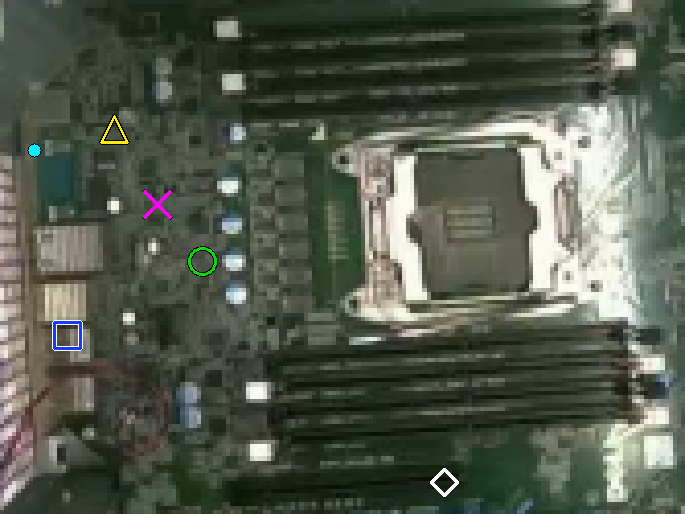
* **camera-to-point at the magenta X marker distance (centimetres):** 35.7
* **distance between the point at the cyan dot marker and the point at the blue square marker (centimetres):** 6.9
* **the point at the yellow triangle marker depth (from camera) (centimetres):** 35.6
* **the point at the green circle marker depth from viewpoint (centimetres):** 35.9
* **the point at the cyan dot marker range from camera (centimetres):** 33.6
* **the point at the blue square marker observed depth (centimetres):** 34.0
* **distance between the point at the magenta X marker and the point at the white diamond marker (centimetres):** 15.4
